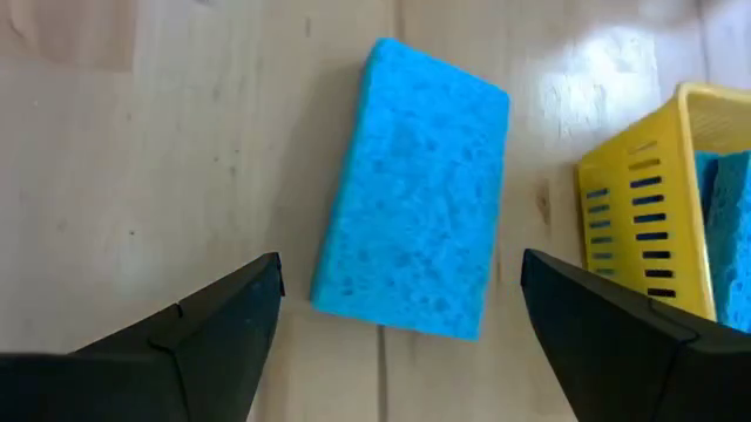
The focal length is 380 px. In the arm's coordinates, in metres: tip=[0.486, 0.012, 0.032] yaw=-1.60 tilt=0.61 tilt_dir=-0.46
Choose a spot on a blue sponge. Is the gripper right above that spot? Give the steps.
Blue sponge: at (410, 194)
Where the gripper would land: (385, 273)
Offset right in the picture: about 0.008 m
Offset up in the picture: about 0.027 m
Picture right, in the arm's axes = (cos(yaw), sin(yaw)) = (cos(-1.60), sin(-1.60)) = (-0.029, -1.000)
Picture up, in the arm's axes = (-sin(yaw), cos(yaw)) = (1.000, -0.029)
Move = offset right * picture right + offset up * picture up = 0.008 * (-0.029, -1.000) + 0.027 * (1.000, -0.029) = (0.027, -0.009) m
Target = tip + move = (0.486, 0.012) + (0.027, -0.009) = (0.513, 0.003) m
Distance to move = sqrt(0.027^2 + (-0.009)^2) = 0.028 m
Lined up (within 0.02 m)? 0.028 >= 0.02, so no
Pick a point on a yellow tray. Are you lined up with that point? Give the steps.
Yellow tray: at (651, 199)
Where the gripper would land: (385, 273)
Offset right in the picture: about 0.102 m
Offset up in the picture: about 0.028 m
Picture right, in the arm's axes = (cos(yaw), sin(yaw)) = (cos(-1.60), sin(-1.60)) = (-0.029, -1.000)
Picture up, in the arm's axes = (-sin(yaw), cos(yaw)) = (1.000, -0.029)
Move = offset right * picture right + offset up * picture up = 0.102 * (-0.029, -1.000) + 0.028 * (1.000, -0.029) = (0.025, -0.103) m
Target = tip + move = (0.486, 0.012) + (0.025, -0.103) = (0.511, -0.091) m
Distance to move = sqrt(0.025^2 + (-0.103)^2) = 0.106 m
Lined up (within 0.02 m)? 0.106 >= 0.02, so no
